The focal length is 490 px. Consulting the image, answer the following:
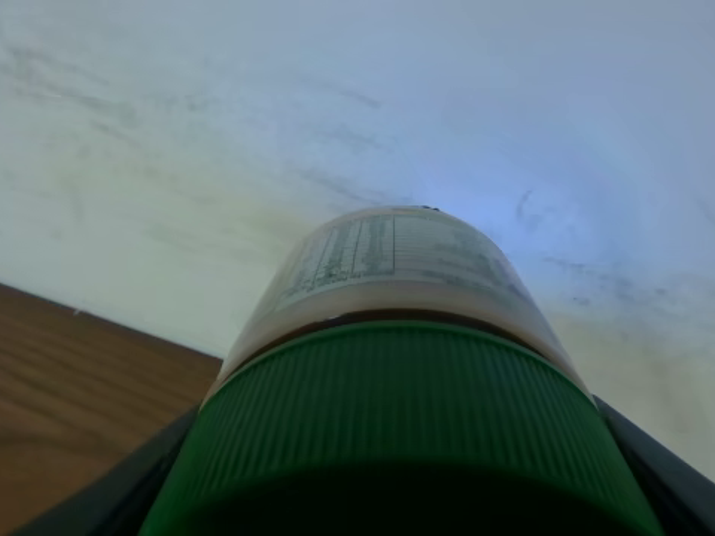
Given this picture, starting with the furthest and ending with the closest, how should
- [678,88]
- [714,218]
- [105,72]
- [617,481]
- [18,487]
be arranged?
[18,487], [105,72], [714,218], [678,88], [617,481]

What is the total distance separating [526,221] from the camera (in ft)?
0.604

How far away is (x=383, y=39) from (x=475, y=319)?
0.380ft

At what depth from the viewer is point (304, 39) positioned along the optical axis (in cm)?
16.2

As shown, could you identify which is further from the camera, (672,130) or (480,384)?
(672,130)

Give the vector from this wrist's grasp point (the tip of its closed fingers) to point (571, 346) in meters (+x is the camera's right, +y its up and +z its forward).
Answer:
(0.093, -0.002, 0.124)

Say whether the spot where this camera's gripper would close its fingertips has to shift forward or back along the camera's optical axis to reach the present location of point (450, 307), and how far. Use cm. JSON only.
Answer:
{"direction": "back", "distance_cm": 2.0}

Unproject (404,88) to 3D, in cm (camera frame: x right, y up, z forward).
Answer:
(1.6, 6.1, 16.4)

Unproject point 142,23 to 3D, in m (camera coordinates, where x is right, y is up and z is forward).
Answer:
(-0.075, 0.086, 0.173)

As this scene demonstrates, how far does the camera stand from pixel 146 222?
23.6cm

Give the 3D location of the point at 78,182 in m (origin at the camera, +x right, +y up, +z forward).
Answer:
(-0.128, 0.040, 0.231)

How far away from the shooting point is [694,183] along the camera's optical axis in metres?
0.157

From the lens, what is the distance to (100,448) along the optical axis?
0.822 ft

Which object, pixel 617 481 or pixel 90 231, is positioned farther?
pixel 90 231

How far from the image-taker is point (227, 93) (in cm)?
18.2

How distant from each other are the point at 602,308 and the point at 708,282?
0.040 m

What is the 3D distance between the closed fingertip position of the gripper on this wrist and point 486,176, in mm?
114

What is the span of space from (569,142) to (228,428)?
0.481 ft

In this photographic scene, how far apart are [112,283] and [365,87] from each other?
0.190 m

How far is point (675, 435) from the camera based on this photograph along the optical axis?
0.241 metres

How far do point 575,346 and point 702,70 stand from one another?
0.413ft

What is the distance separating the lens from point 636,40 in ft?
0.446

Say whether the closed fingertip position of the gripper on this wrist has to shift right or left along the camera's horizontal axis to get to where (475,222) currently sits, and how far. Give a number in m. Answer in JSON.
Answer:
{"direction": "right", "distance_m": 0.041}

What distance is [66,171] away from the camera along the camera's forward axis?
9.01 inches

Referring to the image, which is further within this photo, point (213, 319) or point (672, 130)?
point (213, 319)

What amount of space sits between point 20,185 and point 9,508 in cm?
14.8

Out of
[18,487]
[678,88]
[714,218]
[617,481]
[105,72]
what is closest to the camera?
[617,481]
